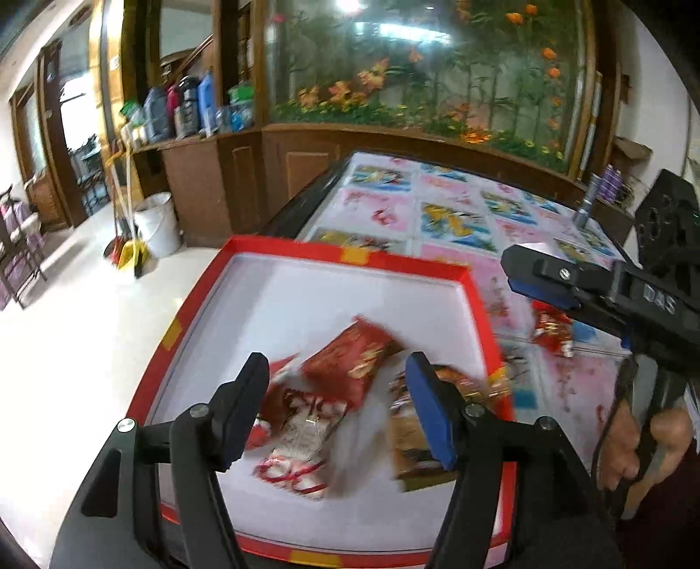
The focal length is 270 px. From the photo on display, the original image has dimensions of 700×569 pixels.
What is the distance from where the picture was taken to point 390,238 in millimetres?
361

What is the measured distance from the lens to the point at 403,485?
10.8 centimetres

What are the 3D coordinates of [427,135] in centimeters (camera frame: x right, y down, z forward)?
(46.2, -77.0, 115.7)

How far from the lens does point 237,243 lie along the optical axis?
0.283 meters

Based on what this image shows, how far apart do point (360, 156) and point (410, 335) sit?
0.545 metres

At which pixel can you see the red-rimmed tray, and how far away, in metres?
(350, 254), 0.279 metres

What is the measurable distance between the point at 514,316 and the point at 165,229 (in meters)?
1.855

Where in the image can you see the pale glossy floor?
[75, 315]

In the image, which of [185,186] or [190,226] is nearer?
[185,186]

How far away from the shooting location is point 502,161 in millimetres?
1102

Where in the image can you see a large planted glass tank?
[429, 75]

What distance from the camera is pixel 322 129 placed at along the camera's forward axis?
1.194 metres

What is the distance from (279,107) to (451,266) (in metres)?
1.397

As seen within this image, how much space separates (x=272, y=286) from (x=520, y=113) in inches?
62.58

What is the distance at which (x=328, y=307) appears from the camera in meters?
0.247

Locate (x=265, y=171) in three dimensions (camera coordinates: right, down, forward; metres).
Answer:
(-0.404, -0.659, 1.405)

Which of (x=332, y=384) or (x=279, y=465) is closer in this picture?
(x=279, y=465)

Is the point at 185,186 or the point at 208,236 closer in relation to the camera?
the point at 185,186

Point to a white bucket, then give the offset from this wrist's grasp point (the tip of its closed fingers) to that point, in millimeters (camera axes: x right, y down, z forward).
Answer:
(158, 223), offset (-1155, -443, 1305)

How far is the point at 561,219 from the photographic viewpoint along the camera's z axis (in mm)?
488

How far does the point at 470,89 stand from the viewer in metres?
0.979
